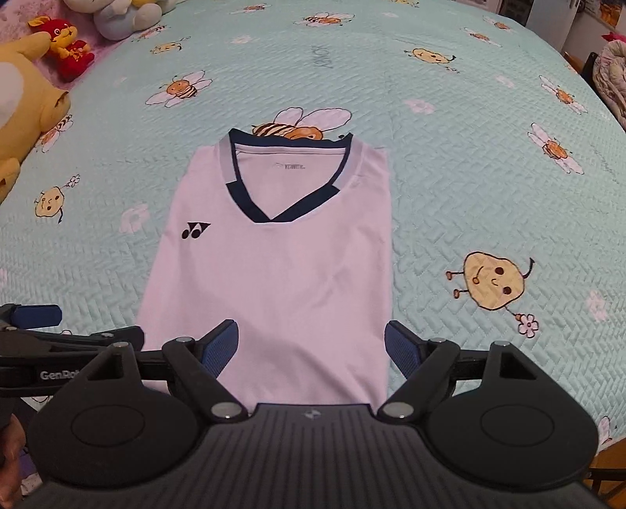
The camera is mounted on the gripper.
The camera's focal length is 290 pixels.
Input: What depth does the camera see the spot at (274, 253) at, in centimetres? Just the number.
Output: 32.2
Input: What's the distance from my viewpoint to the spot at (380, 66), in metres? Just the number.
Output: 0.511
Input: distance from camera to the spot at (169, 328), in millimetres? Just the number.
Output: 288
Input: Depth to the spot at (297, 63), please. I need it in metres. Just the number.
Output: 0.517
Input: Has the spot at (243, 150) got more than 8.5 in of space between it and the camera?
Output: yes
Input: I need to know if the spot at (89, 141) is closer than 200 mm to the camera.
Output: no
